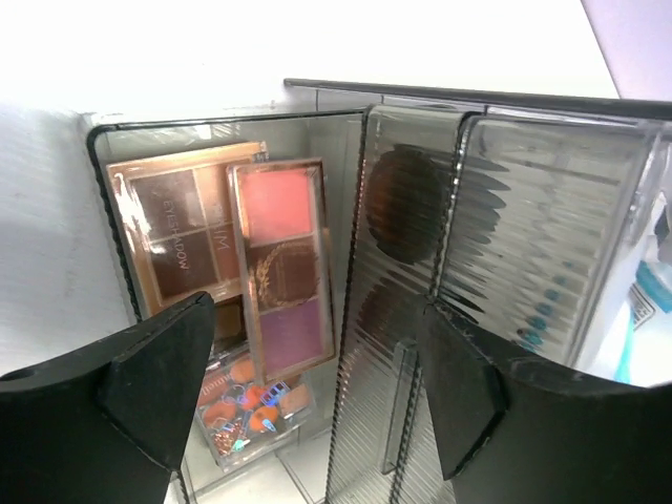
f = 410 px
(1) What distance separates the flat pink palette near <281, 268> from the camera (m)?
Solution: 0.192 m
(2) What distance separates the flat brown eyeshadow palette near <179, 237> from the camera (m)?
Solution: 0.176 m
(3) What distance separates the spot at pixel <443, 183> from the camera (m)?
Solution: 0.137 m
(4) What distance separates the spot at pixel <583, 364> from the camera (m)?
Solution: 0.109 m
(5) What distance separates the spot at pixel <296, 165> from the camera (m)?
Solution: 0.185 m
(6) What distance separates the spot at pixel <423, 48> from the camera (m)?
Solution: 0.242 m
(7) What is the depth value of the spot at pixel <150, 269> (m)?
Solution: 0.173 m
